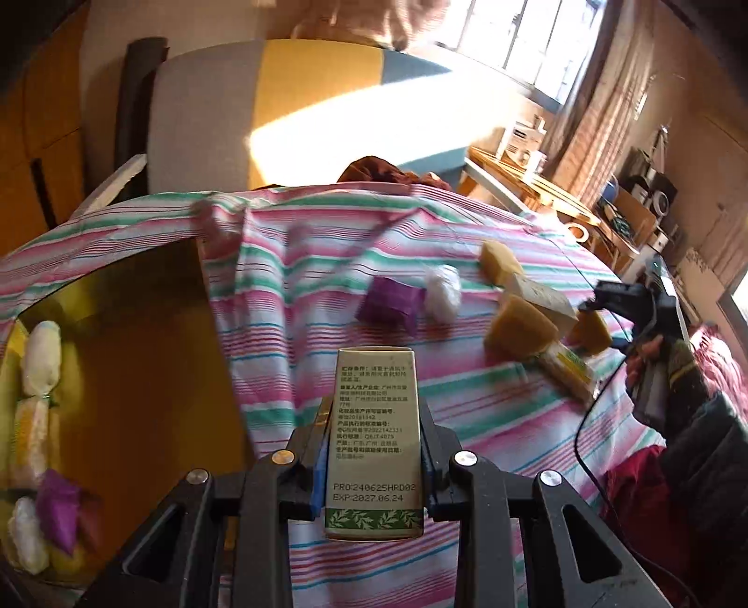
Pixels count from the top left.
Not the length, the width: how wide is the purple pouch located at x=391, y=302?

Around 5.2cm

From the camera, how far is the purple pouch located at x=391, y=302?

Around 26.3cm

